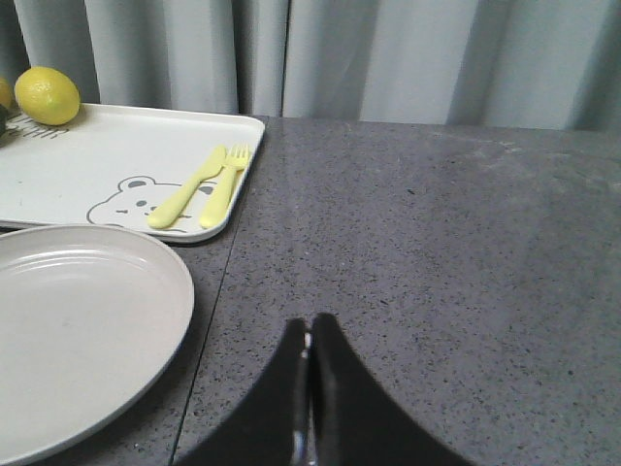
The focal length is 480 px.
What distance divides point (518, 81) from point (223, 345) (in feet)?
1.821

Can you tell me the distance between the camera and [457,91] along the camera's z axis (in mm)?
655

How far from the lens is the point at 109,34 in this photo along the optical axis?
0.618 metres

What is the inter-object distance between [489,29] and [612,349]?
444 millimetres

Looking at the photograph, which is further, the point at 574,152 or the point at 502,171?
the point at 574,152

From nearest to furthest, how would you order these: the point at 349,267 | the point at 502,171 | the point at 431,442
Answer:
1. the point at 431,442
2. the point at 349,267
3. the point at 502,171

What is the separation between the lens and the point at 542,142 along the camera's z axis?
0.632m

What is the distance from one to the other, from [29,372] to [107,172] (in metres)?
0.256

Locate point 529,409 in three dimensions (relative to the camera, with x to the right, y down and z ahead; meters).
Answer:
(0.132, 0.111, 0.286)

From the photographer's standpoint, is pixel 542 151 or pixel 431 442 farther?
pixel 542 151

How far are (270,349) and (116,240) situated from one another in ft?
0.516

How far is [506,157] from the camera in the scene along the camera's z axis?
0.586 metres

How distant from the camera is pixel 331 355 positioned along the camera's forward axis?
0.301 feet

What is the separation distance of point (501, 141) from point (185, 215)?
0.424 meters

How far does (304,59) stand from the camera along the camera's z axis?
628 mm

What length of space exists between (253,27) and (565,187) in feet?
1.380

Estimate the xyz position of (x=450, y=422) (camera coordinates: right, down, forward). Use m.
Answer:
(0.082, 0.115, 0.276)

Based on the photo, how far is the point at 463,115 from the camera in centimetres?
68.4

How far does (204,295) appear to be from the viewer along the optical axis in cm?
35.7

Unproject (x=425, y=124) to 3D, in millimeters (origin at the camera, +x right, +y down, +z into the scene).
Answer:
(164, -135, 668)

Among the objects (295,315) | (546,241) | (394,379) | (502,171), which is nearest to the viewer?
(394,379)

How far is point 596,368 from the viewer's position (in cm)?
31.4

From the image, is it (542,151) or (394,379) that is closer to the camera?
(394,379)
